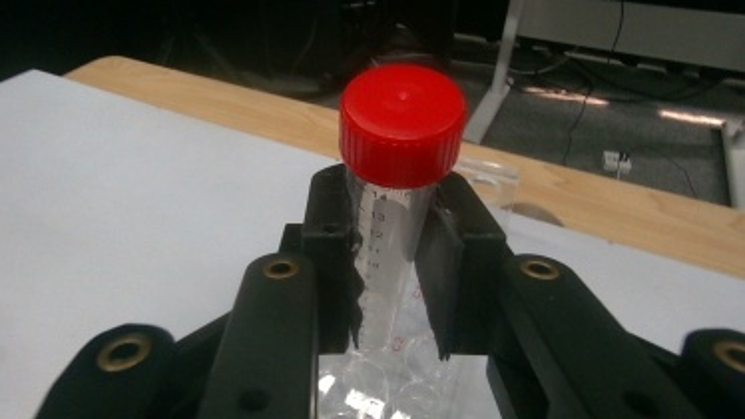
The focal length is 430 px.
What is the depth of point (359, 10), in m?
1.676
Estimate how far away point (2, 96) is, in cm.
44.9
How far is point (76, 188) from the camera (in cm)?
33.4
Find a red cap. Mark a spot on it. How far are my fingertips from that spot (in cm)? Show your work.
Where the fingertips would meet: pixel (376, 204), depth ≈ 11.2 cm
Red cap: pixel (403, 104), depth ≈ 5.9 cm
Forward = object depth - fingertip depth = 5.9 - 11.2 = -5.3 cm
Right of the fingertips ≈ 0.0 cm
Down from the fingertips ≈ -1.7 cm
Distance = √(forward² + right² + down²) = √((-5.3)² + 0.0² + (-1.7)²) = 5.6 cm
